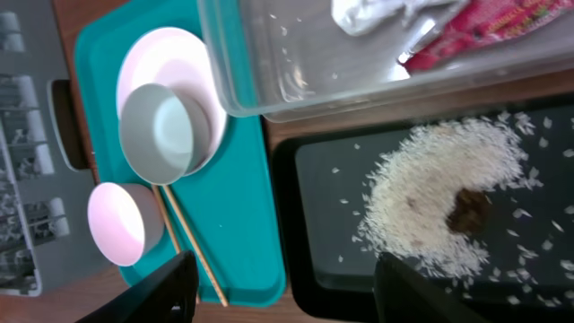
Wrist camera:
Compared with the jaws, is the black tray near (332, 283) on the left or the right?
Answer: right
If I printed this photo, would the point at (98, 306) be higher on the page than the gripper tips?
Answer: no
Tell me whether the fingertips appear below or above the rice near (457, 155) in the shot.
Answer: below
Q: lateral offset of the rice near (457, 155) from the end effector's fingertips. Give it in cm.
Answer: right by 15
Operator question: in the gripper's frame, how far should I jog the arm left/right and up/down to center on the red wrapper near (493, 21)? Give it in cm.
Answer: right by 16 and up by 8
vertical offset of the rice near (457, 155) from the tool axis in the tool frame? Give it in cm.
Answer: down by 3
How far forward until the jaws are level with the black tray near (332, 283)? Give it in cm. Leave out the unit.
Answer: 17
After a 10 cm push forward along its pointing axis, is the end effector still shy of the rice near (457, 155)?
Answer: yes
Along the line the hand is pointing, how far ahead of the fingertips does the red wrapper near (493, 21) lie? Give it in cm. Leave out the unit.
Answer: 17
